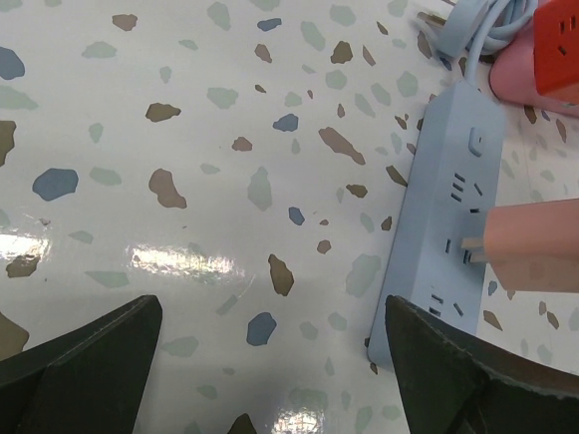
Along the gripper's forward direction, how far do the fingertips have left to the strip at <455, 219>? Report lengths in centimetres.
6.0 centimetres
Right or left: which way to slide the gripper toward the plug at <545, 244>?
right
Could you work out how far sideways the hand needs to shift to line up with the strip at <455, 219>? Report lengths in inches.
3.6 inches to the right
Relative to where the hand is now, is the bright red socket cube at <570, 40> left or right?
right
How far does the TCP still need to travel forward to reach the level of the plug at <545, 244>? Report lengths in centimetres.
2.0 centimetres
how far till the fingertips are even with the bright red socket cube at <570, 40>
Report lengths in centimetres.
16.5 centimetres
